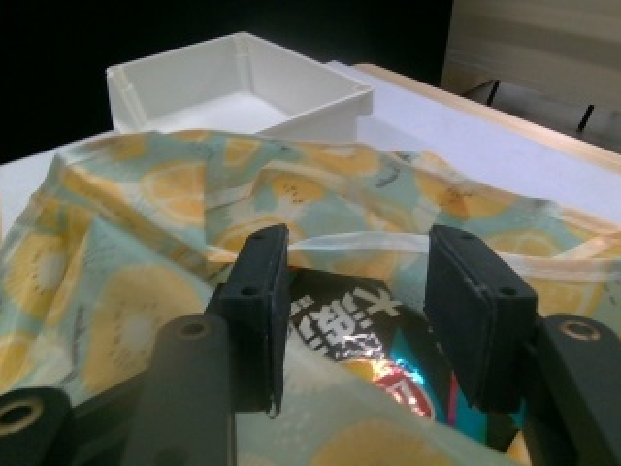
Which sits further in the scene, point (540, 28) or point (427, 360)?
point (540, 28)

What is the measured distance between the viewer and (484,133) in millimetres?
464

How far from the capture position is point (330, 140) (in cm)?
40.2

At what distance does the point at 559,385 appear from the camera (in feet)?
0.191

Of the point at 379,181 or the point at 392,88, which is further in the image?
the point at 392,88

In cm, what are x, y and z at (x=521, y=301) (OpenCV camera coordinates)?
(3.5, 1.1, 6.9)

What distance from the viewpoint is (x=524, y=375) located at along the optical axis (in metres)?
0.070

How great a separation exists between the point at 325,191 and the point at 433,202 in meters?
0.058

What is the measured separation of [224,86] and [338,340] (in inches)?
19.97

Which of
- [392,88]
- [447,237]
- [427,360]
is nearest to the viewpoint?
[447,237]

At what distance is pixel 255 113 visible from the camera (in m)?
0.560

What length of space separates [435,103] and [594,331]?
1.675ft

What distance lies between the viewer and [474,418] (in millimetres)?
156

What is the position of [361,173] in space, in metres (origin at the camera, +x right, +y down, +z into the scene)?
(0.028, -0.032, 0.230)

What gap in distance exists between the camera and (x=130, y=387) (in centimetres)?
6.6

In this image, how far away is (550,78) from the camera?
1420 millimetres

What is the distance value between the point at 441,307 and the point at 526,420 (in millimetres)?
27

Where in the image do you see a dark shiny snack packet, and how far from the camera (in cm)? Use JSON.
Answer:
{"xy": [346, 321], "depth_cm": 18.8}
